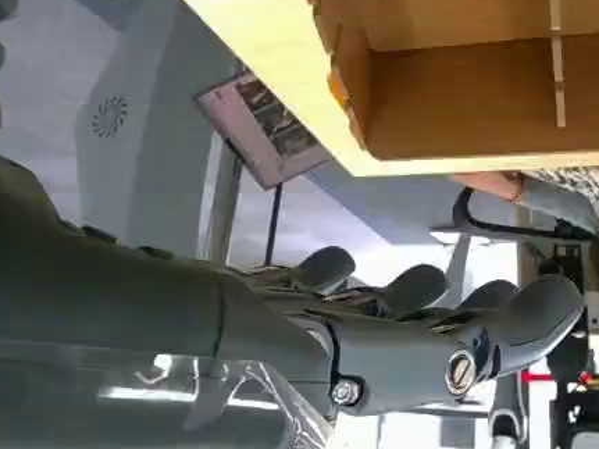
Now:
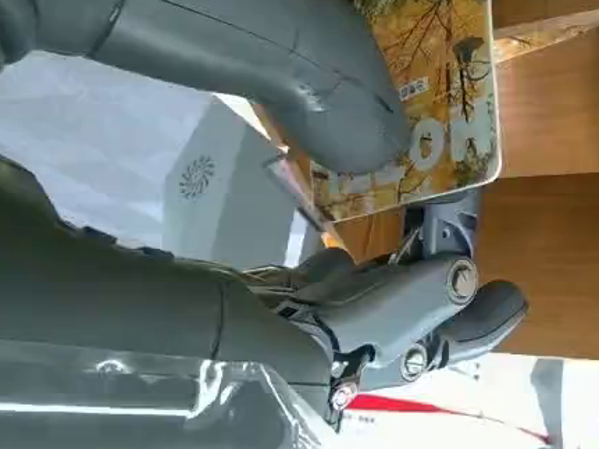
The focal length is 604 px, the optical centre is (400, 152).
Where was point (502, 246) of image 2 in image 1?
[446, 92]
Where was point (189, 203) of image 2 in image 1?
[103, 140]
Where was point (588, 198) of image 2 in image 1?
[502, 59]
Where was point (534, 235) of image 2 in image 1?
[467, 84]
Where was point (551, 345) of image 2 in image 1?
[480, 148]
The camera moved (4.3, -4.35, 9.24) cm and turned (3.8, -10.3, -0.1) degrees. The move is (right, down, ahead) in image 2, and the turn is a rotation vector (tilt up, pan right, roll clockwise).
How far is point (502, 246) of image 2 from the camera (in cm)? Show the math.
Match in image 1: (446, 92)
Lens distortion: small
With the camera's turn undone = (446, 92) rotated by (-3.8, 10.3, 0.1) degrees = (558, 131)
Disparity in y = 131 - 246 = -115 px
Pixels from centre = 131 - 152 = -21 px
Depth = (focal length · move down - pixels from centre · move ahead) / disparity = (604 · (-4.35) - (-21) · 9.24) / (-115) = (-2627.4 - (-194.04)) / (-115) = -2433.36 / (-115) = 21.2 cm
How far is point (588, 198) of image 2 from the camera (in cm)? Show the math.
Match in image 1: (502, 59)
Lens distortion: small
With the camera's turn undone = (502, 59) rotated by (-3.8, 10.3, 0.1) degrees = (617, 97)
Disparity in y = 97 - 198 = -101 px
Pixels from centre = 97 - 152 = -55 px
Depth = (focal length · move down - pixels from centre · move ahead) / disparity = (604 · (-4.35) - (-55) · 9.24) / (-101) = (-2627.4 - (-508.2)) / (-101) = -2119.2 / (-101) = 21.0 cm
